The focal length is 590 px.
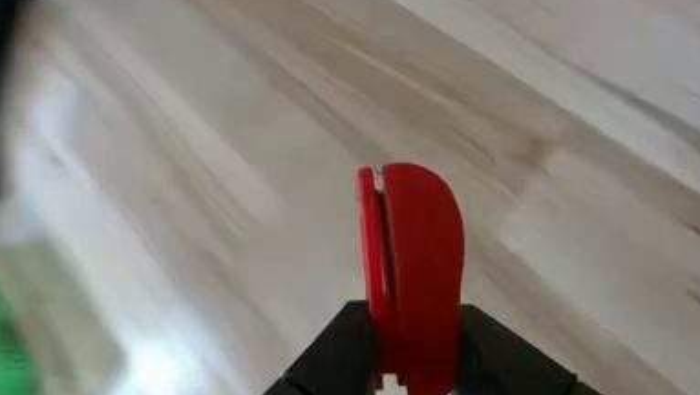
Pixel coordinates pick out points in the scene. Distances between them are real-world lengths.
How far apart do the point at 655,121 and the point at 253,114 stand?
157 millimetres

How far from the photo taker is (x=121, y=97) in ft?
1.043

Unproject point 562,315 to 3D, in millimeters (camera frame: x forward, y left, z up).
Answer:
(168, -61, -34)

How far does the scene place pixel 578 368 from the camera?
0.164 metres

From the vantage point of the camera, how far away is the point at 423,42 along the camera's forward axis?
0.656ft

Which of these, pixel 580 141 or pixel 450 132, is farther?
pixel 450 132

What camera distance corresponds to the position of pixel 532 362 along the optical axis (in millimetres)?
77

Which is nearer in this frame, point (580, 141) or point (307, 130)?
point (580, 141)

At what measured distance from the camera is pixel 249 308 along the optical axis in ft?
0.828

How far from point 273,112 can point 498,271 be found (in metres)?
0.116

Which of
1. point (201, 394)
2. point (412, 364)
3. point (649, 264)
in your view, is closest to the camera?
point (412, 364)

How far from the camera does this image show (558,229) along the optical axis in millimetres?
169

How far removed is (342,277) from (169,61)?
146 millimetres

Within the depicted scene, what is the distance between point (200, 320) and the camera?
0.896 ft

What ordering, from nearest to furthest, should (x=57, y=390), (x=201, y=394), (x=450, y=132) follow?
(x=450, y=132), (x=201, y=394), (x=57, y=390)

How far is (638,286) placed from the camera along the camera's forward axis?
155 mm

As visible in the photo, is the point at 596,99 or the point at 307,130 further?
the point at 307,130

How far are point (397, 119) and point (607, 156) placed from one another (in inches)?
2.84

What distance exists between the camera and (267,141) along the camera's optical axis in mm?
247

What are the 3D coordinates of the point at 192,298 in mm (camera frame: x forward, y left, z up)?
(277, 74, -48)

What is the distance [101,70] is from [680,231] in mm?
296

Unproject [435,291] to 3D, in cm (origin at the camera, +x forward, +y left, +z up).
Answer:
(9.1, -1.3, -1.5)
